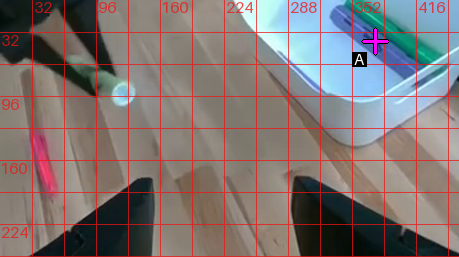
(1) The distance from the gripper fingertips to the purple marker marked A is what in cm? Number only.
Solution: 34.8
